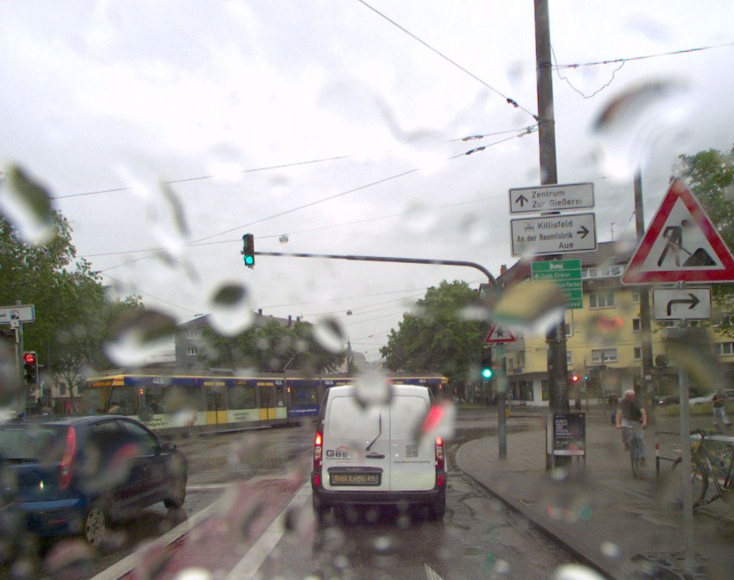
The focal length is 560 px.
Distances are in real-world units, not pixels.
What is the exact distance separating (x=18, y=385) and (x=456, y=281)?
8758 mm

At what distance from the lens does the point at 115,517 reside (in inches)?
215

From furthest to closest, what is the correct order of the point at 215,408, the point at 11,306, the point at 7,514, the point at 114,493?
the point at 215,408
the point at 11,306
the point at 114,493
the point at 7,514

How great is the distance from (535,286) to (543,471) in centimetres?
384

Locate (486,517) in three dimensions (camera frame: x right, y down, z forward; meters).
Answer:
(1.48, 2.75, 6.47)

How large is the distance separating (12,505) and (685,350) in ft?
192

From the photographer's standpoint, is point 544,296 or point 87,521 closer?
point 87,521

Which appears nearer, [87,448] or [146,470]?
[87,448]

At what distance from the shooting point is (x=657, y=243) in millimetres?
3951

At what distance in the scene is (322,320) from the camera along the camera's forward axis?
7.03 metres

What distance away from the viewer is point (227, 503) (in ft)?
26.3

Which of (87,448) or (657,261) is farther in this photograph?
(87,448)

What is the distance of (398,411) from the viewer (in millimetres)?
6836

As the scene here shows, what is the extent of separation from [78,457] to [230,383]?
24045 millimetres

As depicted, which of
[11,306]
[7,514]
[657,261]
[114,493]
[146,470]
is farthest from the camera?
[11,306]

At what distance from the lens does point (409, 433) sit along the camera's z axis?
265 inches

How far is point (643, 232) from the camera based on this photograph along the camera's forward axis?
3.96m

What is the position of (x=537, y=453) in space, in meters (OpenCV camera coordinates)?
(4.76, 4.47, 14.97)

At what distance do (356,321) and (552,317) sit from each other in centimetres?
617

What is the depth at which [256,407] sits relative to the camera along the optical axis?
30.6m

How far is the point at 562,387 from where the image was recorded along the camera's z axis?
1144 cm

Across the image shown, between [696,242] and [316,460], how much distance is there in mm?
4712

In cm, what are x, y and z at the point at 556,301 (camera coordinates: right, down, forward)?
(392, 26, 1165)
